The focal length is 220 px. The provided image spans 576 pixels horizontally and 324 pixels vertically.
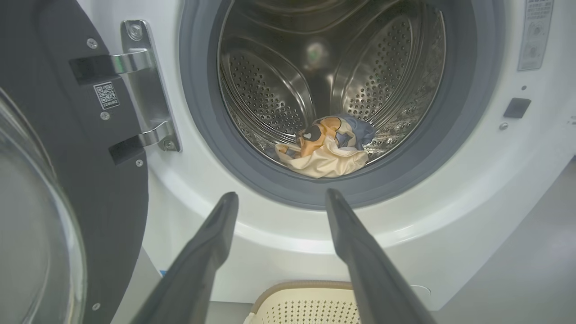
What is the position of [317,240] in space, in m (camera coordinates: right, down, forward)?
(0.045, 0.111, 0.362)

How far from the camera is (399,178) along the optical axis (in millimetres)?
295

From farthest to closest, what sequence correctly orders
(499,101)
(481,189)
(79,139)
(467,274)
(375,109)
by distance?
(375,109) > (467,274) > (481,189) > (499,101) > (79,139)

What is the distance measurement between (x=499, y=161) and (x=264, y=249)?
34.7 cm

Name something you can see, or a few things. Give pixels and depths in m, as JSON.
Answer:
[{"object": "clothes", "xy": [324, 152], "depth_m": 0.366}, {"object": "washing machine door", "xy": [90, 180], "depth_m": 0.182}]

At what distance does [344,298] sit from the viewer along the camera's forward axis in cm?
41.3

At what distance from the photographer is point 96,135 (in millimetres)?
181

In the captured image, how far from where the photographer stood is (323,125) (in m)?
0.401

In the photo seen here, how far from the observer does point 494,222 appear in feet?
1.004

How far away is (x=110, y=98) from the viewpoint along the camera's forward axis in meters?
0.188

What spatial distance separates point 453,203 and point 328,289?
0.253 meters

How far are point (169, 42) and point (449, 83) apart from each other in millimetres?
308

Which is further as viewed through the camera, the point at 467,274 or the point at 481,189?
the point at 467,274

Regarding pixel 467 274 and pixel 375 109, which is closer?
pixel 467 274

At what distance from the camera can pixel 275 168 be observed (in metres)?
0.350

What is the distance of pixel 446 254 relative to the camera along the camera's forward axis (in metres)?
0.352

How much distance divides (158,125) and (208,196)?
11.9 centimetres

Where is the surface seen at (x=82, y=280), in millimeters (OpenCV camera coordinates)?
(-126, 65, 126)
